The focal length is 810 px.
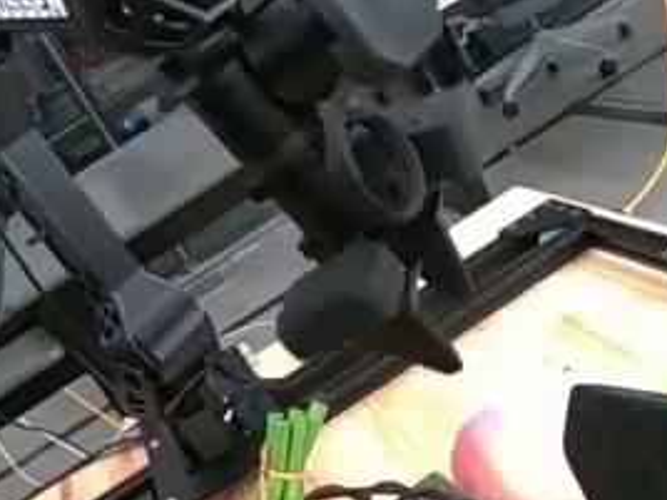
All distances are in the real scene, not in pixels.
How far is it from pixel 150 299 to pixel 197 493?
165 millimetres

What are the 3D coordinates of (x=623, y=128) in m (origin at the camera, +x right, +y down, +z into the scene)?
(1.006, -0.430, 3.080)

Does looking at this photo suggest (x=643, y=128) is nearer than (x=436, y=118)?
No

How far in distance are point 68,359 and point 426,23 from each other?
0.755 metres

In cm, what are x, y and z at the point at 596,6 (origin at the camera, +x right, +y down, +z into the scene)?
(115.2, -109.4, 389.6)

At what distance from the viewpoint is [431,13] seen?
1.290 feet

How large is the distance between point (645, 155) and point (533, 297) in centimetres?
227.6

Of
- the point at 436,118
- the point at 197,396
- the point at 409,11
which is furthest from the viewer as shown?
the point at 197,396

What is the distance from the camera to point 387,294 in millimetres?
404

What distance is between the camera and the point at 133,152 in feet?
4.573

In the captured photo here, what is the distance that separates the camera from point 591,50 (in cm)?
360.6

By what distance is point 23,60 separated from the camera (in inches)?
22.40

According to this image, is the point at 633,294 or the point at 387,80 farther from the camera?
the point at 633,294

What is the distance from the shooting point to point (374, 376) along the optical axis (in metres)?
0.704

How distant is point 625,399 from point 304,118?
336 millimetres

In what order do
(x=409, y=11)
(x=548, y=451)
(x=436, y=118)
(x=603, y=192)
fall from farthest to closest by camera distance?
(x=603, y=192) > (x=548, y=451) > (x=436, y=118) > (x=409, y=11)

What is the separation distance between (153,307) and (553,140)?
2.856 m

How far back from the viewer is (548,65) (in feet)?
12.300

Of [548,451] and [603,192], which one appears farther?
[603,192]

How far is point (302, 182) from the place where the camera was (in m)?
0.428

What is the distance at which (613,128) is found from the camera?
10.254 feet

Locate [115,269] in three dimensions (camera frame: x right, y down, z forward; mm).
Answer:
(-171, 15, 612)

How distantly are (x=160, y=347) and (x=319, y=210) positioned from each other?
0.235 meters
